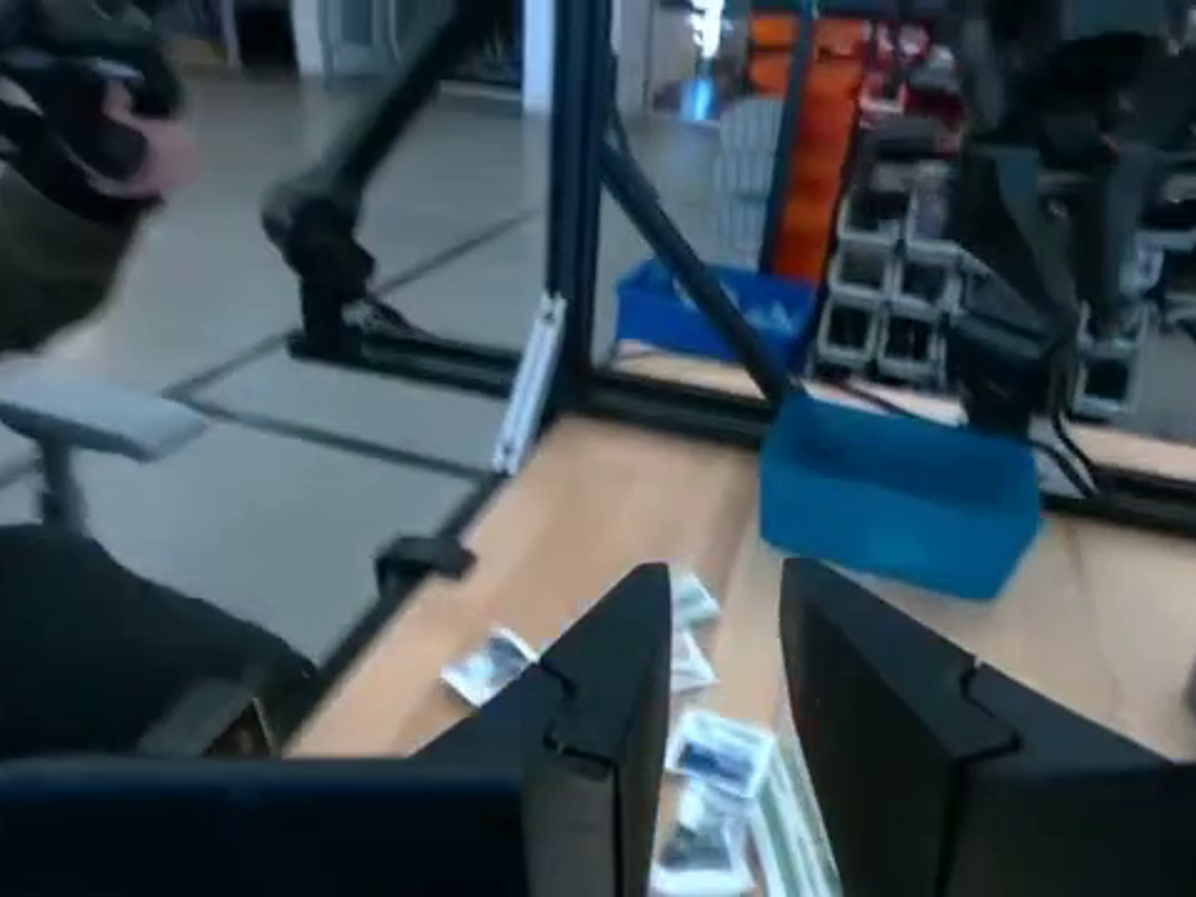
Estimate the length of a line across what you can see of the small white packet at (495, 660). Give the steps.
Real size ≈ 4.5 cm
Edges: (459, 691), (522, 639)
Size in pixels = √((522 − 459)² + (691 − 639)²) = 82 px
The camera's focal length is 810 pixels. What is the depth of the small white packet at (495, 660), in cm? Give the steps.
Depth = focal length × real size / size in pixels = 810 × 4.5 / 82 = 44.5 cm
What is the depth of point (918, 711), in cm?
6.4
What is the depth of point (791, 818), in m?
0.38
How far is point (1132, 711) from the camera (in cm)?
46.3
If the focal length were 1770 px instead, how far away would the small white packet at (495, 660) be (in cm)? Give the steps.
Depth = focal length × real size / size in pixels = 1770 × 4.5 / 82 = 97.1 cm
